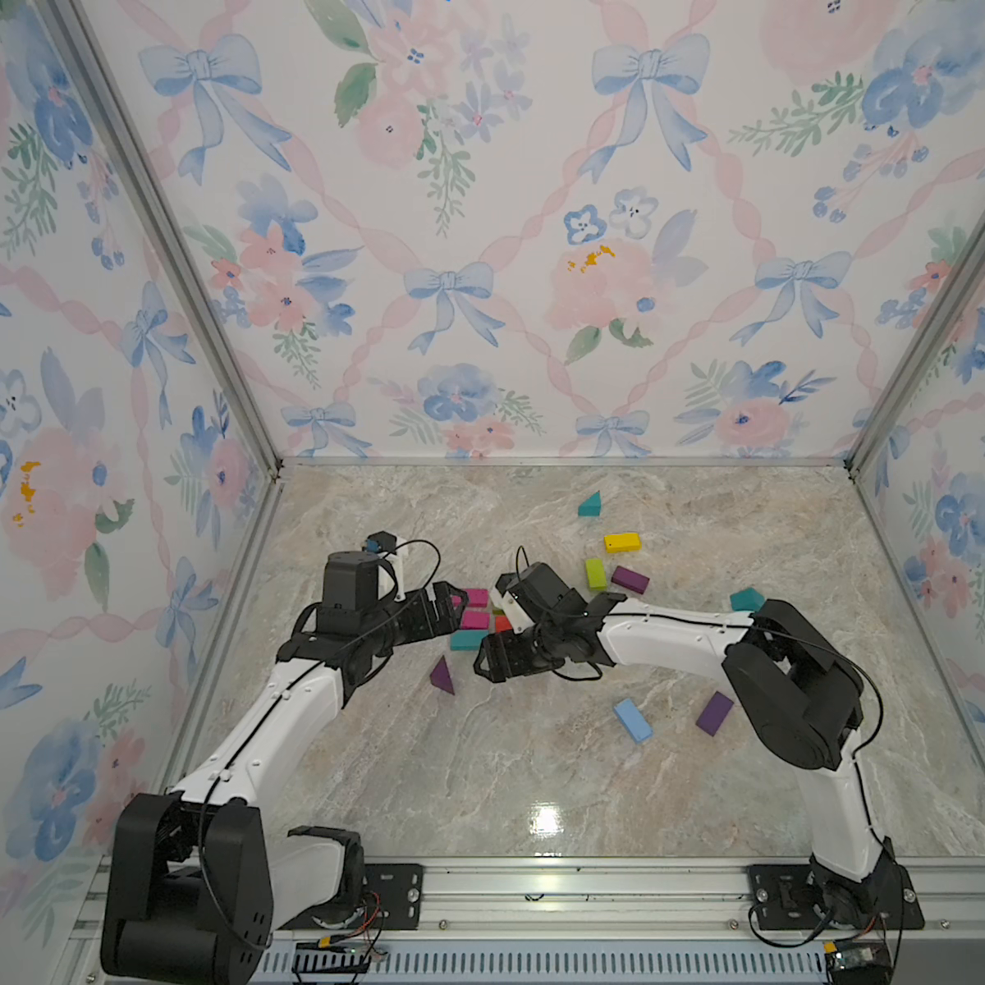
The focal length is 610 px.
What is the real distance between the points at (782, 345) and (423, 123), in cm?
67.1
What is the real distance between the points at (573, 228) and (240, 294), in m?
0.543
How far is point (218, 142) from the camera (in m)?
0.821
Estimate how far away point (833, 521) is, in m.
1.145
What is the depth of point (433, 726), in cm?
89.8
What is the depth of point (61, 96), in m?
0.716
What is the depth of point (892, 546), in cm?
116.6
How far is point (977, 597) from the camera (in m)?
0.944
